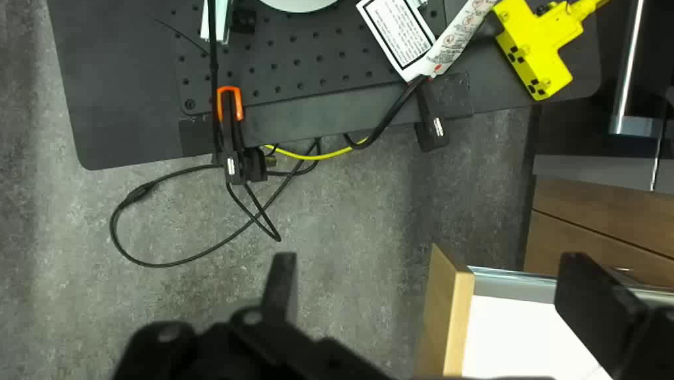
Where in the image do you see a gray floor, and how far from the camera (in mm)? Format: JSON
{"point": [72, 286], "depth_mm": 1396}
Find the pulled-out drawer. Give the pixel, then the depth in mm. Format: JSON
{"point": [512, 342], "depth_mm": 484}
please estimate depth for the spot at pixel (379, 13)
(Unit: mm) Format: JSON
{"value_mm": 523}
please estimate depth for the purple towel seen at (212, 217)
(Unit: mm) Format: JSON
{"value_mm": null}
Depth to the black table seen at (118, 68), please. (Unit: mm) Format: JSON
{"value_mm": 574}
